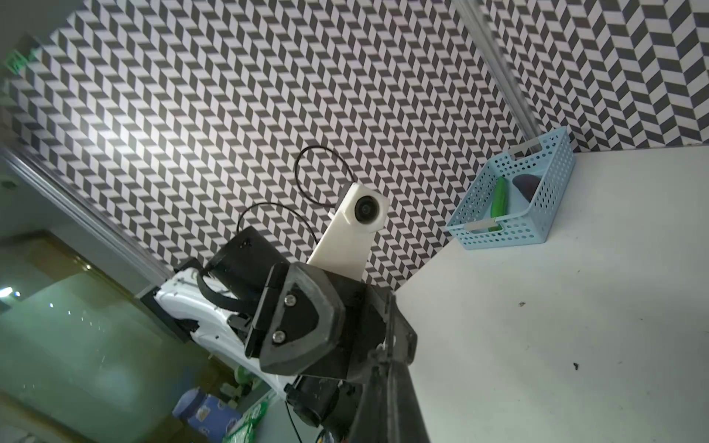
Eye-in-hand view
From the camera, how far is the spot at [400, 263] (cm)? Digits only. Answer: 70
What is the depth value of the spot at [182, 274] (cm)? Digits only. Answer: 39
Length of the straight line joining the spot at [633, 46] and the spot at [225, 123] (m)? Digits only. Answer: 0.74
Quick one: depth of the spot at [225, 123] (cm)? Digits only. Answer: 55
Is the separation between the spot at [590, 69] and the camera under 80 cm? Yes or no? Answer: yes
